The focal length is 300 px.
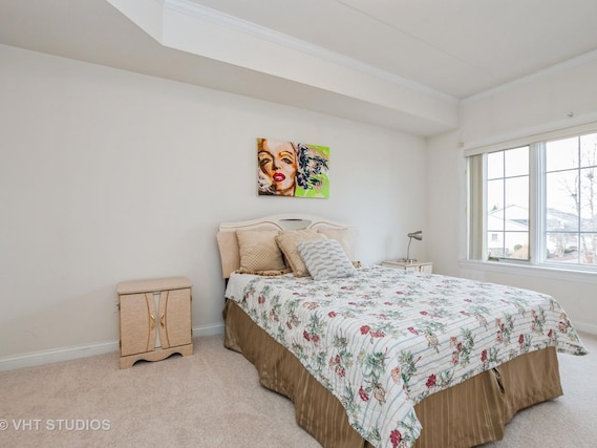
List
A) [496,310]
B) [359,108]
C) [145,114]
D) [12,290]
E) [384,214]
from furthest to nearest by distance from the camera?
[384,214]
[359,108]
[145,114]
[12,290]
[496,310]

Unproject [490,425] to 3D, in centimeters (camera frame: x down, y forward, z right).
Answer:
(98, 149, 94)

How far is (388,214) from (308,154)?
151 centimetres

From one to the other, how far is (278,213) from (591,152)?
3.24 m

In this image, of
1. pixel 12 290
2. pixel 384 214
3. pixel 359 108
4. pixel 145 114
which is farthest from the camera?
pixel 384 214

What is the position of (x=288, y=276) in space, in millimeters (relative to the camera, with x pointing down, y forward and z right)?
(450, 2611, -90)

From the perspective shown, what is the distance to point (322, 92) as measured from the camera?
300cm

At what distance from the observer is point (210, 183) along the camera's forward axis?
117 inches

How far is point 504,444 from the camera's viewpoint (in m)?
1.51

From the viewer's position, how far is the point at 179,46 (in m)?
2.27

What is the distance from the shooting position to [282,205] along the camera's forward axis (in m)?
3.36

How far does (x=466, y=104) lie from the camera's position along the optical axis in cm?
399

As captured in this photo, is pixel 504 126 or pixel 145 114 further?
pixel 504 126

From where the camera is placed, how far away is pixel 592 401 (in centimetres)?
187

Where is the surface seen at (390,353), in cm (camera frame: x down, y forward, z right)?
(50, 119, 36)

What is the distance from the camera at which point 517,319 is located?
1705 millimetres

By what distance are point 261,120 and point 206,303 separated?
196 centimetres

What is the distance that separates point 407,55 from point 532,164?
75.5 inches

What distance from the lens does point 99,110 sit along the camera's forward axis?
2.51 m

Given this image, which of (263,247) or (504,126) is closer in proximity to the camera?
(263,247)

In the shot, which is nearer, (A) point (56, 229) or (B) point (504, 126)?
(A) point (56, 229)

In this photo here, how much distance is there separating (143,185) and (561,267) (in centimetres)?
430

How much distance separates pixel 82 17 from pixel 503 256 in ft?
15.3
